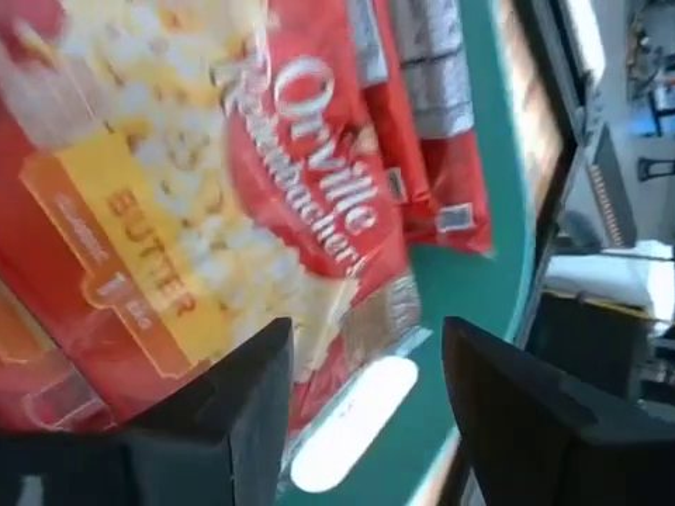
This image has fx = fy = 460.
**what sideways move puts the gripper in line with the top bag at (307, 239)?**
1.7 cm left

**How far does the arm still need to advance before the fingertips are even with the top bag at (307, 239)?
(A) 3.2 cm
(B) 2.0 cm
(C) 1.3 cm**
(A)

